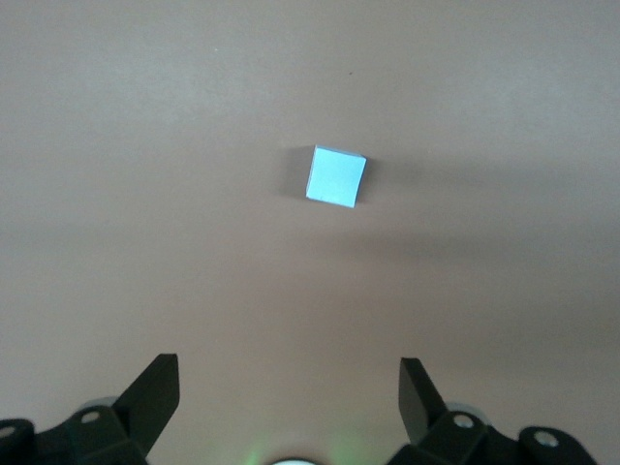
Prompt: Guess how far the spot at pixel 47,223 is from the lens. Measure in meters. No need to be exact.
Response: 0.51

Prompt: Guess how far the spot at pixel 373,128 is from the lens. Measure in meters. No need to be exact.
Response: 0.48

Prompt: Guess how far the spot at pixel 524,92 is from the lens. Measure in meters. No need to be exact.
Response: 0.47

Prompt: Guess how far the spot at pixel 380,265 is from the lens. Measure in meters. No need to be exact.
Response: 0.54

